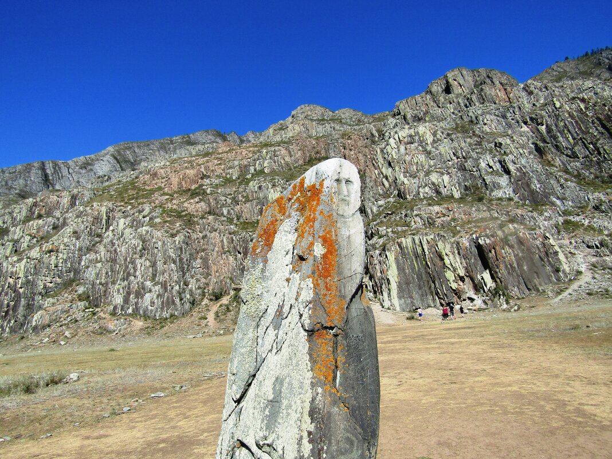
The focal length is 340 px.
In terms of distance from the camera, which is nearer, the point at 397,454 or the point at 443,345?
the point at 397,454

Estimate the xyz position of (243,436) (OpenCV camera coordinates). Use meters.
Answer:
(-0.70, 2.34, 3.79)

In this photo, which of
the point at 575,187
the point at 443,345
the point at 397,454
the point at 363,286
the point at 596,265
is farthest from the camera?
the point at 575,187

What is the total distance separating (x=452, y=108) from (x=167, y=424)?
80.9m

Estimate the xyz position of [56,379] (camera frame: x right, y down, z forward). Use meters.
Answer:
(-11.83, 7.09, 15.92)

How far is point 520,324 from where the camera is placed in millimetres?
21438

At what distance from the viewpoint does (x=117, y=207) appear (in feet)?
215

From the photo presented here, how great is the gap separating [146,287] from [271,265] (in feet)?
180

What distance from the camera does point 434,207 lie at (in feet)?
164

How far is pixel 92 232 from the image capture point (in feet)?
202

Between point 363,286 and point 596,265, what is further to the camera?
point 596,265

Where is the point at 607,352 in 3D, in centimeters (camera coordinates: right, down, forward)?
(956, 389, 1066)

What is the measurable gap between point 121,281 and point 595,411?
5934 cm

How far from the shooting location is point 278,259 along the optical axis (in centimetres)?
454

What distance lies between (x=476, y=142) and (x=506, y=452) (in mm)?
64061

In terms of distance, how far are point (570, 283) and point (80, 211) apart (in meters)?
79.5

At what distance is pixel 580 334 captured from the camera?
14195 millimetres

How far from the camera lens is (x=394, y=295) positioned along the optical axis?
44.5 meters

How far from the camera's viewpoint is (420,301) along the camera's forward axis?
4288cm

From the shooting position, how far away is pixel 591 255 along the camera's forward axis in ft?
137

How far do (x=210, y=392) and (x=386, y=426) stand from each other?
7.52 m

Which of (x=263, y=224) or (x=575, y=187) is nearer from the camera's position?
(x=263, y=224)

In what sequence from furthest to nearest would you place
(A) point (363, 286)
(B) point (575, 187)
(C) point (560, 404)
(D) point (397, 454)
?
(B) point (575, 187) → (C) point (560, 404) → (D) point (397, 454) → (A) point (363, 286)
